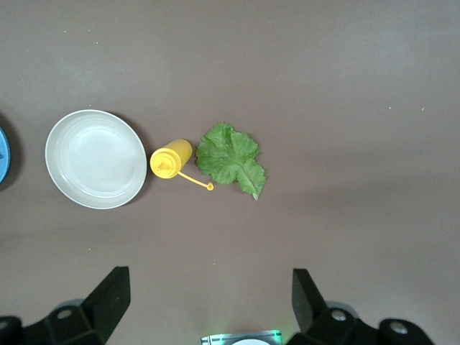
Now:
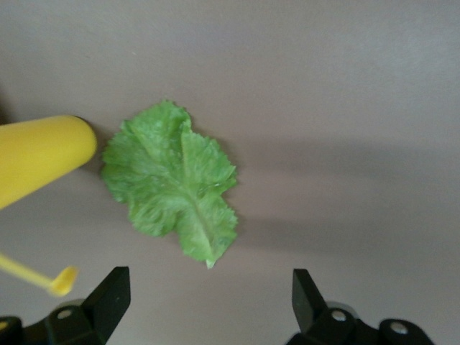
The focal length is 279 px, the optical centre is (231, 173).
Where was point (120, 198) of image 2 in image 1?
[207, 173]
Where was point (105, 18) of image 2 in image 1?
[188, 93]
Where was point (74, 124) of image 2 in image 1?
[184, 141]
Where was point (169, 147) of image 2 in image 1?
[226, 142]
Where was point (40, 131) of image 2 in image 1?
[179, 143]
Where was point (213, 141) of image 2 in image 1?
[245, 134]
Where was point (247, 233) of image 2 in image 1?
[271, 177]
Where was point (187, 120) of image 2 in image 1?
[231, 128]
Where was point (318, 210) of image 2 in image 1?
[302, 157]
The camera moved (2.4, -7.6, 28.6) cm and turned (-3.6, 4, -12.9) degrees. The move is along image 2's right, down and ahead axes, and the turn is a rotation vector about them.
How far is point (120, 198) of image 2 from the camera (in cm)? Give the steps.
Match in image 1: (207, 173)
Lens distortion: small
With the camera's turn undone = (207, 173) rotated by (3.6, -4, 12.9) degrees = (190, 148)
Parallax in x = 190 − 120 = 70 px
Pixels from centre = 190 − 231 = -41 px
Depth = (focal length × move right − pixels from centre × move ahead) / parallax = (279 × 2.4 − (-41) × 28.6) / 70 = (669.6 − (-1172.6)) / 70 = 1842.2 / 70 = 26.3 cm
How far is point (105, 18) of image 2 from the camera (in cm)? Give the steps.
Match in image 1: (188, 93)
Lens distortion: small
With the camera's turn undone = (188, 93) rotated by (3.6, -4, 12.9) degrees = (189, 63)
Parallax in x = 189 − 105 = 84 px
Pixels from centre = 189 − 231 = -42 px
Depth = (focal length × move right − pixels from centre × move ahead) / parallax = (279 × 2.4 − (-42) × 28.6) / 84 = (669.6 − (-1201.2)) / 84 = 1870.8 / 84 = 22.3 cm
